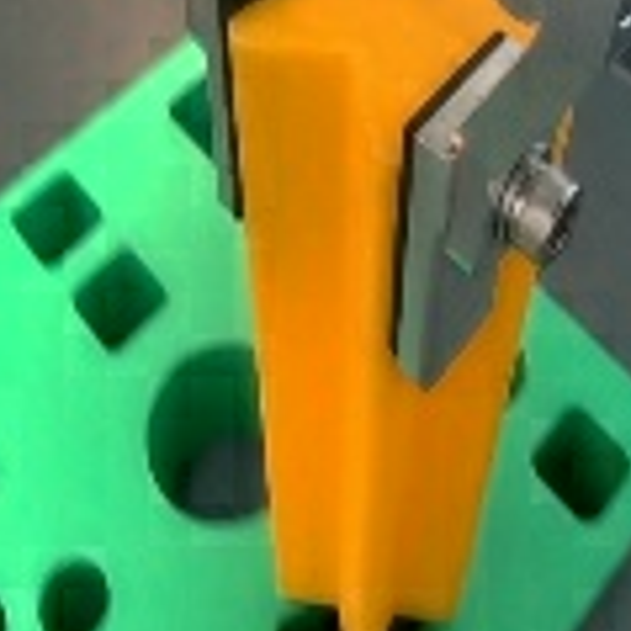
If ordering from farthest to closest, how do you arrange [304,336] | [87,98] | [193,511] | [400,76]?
[87,98] → [193,511] → [304,336] → [400,76]

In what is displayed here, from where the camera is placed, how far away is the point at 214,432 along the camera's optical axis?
32.5 cm

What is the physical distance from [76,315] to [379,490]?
0.16 metres

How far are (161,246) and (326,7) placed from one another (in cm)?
18.7

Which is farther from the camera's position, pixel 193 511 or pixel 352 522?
pixel 193 511

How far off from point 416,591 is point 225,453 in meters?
0.14

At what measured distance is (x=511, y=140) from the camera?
0.390 ft

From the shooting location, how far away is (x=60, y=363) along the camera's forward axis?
287mm

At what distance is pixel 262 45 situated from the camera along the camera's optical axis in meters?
0.13

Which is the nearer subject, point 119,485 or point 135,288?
point 119,485

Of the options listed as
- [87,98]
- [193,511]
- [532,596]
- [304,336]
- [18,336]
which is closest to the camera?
[304,336]

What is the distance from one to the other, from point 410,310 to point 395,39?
1.21 inches

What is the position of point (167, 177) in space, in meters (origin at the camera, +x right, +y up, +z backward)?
(-0.058, 0.040, -0.325)

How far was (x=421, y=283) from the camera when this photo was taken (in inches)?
4.95

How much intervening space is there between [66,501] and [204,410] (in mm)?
64

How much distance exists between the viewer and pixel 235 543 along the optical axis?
0.849 feet

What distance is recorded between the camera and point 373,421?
0.513ft

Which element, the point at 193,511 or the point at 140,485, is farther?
the point at 193,511

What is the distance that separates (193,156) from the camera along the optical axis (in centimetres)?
33.0

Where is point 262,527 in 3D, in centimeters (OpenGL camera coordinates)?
(-1.7, -5.1, -26.1)

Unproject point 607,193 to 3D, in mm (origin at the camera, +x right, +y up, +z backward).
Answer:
(135, 42, -390)

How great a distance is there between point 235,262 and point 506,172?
196 millimetres

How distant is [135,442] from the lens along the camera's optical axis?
0.899 ft
